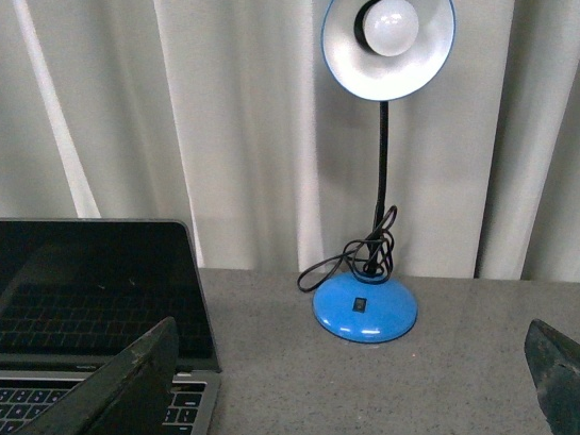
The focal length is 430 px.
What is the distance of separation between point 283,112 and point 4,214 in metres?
0.460

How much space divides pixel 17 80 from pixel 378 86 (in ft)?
1.557

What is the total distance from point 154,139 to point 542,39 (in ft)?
1.651

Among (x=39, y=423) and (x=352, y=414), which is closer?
(x=39, y=423)

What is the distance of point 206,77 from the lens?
1.706 feet

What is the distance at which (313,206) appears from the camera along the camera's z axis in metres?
0.580

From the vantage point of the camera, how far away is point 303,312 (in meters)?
0.560

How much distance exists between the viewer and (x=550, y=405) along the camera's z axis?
0.278 feet

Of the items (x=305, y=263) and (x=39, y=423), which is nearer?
(x=39, y=423)

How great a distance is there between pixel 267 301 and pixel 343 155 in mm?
223

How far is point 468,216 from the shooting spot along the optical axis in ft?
1.851

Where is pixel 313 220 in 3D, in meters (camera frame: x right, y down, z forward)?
(0.033, 0.005, 0.593)

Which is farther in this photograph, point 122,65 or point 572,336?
point 122,65

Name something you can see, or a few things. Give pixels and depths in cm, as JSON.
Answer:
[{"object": "laptop", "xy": [76, 315], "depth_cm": 42.6}, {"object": "blue desk lamp", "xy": [367, 305], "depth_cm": 52.2}]

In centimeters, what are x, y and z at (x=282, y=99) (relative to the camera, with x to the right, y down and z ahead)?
(-0.9, -15.3, 55.7)

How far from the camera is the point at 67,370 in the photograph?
0.472 m

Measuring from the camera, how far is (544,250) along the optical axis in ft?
1.974

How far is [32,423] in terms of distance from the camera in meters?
0.069
